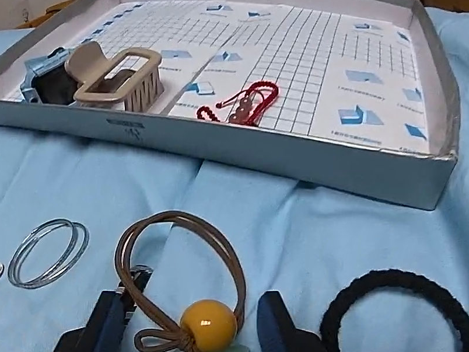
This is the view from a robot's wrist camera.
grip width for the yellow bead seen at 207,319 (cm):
1.5
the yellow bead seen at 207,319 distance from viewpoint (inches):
4.2
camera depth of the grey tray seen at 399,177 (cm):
13.5
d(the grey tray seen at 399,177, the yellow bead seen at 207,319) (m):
0.101
